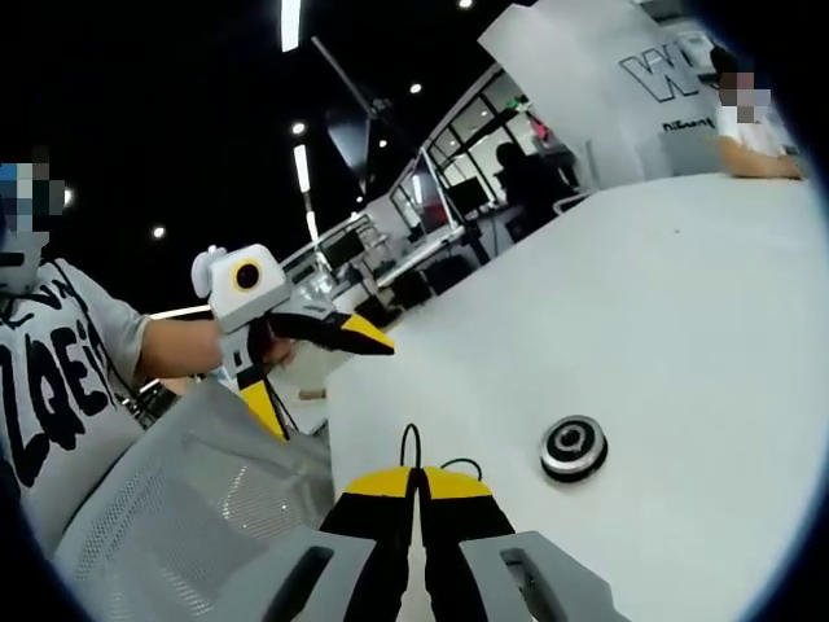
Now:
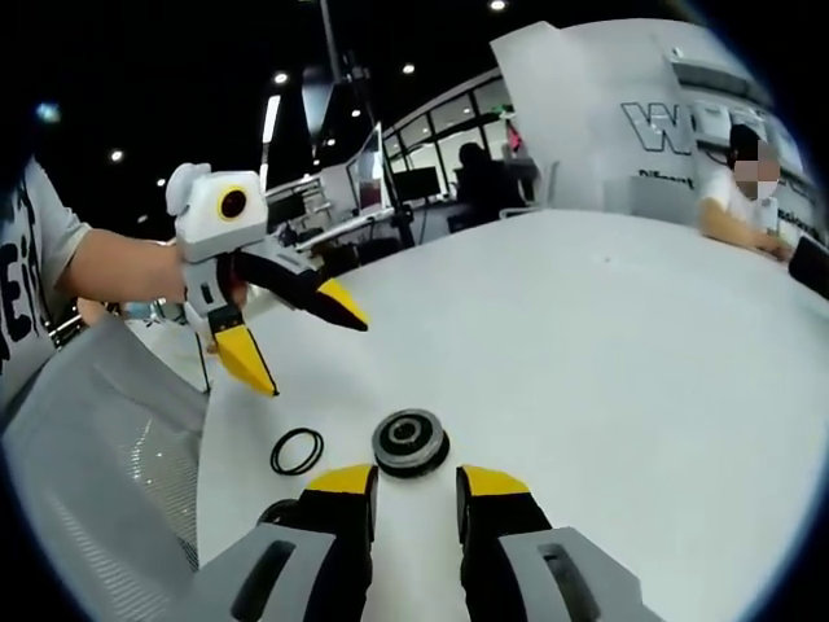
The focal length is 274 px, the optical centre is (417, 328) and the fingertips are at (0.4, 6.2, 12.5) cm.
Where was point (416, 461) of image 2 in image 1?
[585, 465]
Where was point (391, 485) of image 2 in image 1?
[559, 492]
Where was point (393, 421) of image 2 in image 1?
[558, 429]
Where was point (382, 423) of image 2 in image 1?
[547, 432]
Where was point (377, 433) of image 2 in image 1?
[544, 442]
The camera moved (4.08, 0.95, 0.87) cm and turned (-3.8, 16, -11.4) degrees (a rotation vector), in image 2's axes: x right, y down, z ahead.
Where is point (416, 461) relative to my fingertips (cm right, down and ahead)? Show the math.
In image 1: (585, 465)
Lens distortion: too large to triangulate
Estimated depth ≈ 13.2 cm
Right of the camera ≈ -0.1 cm
Down from the camera ≈ 7.0 cm
Offset = (right, down, depth) − fingertips = (-0.1, 7.0, 13.2) − (0.4, 6.2, 12.5) = (-0.5, 0.8, 0.7) cm
If I closed now, would that point be between the fingertips? maybe
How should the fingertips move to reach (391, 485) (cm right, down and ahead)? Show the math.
In image 1: (559, 492)
Lens distortion: too large to triangulate
Estimated depth ≈ 13.6 cm
Right of the camera ≈ -1.5 cm
Down from the camera ≈ 8.9 cm
Offset = (right, down, depth) − fingertips = (-1.5, 8.9, 13.6) − (0.4, 6.2, 12.5) = (-1.9, 2.7, 1.1) cm
If I closed now, would that point be between the fingertips? no
